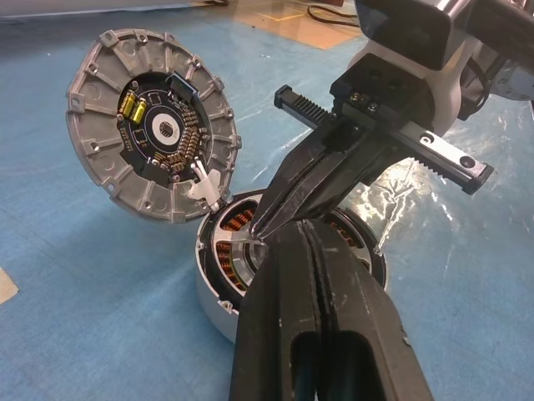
breadth of the lid located at [154, 138] = 8.6 cm
